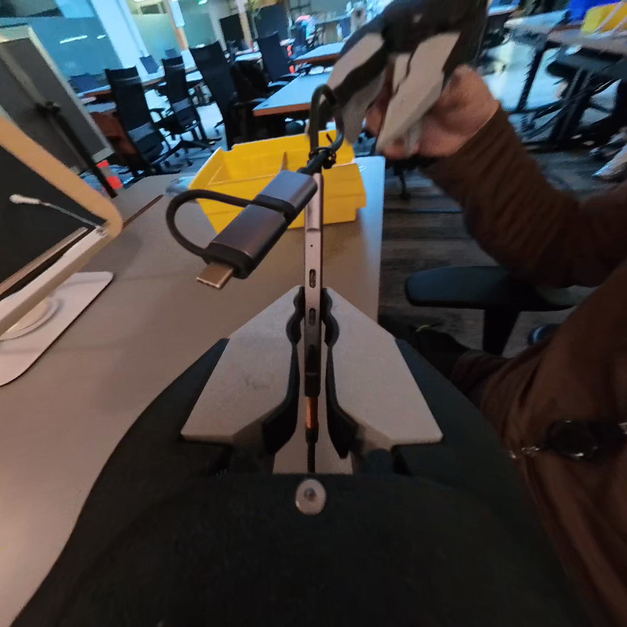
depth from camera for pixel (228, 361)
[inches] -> Looks like 3.4 in.
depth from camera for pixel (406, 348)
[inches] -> Looks like 3.6 in.
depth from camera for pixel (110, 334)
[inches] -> Looks like 14.7 in.
